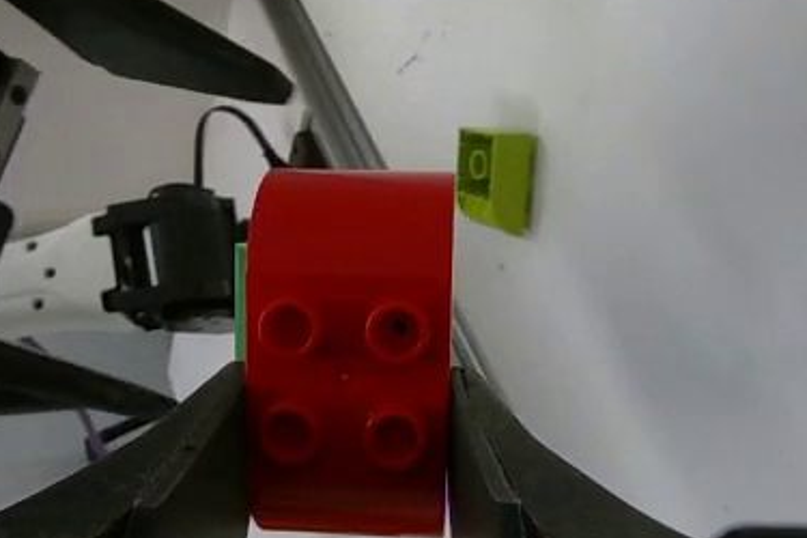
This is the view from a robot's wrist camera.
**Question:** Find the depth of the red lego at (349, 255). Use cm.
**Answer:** 12.7 cm

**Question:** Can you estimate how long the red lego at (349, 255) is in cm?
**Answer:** 5.6 cm

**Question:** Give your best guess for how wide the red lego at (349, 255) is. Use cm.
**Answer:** 3.0 cm

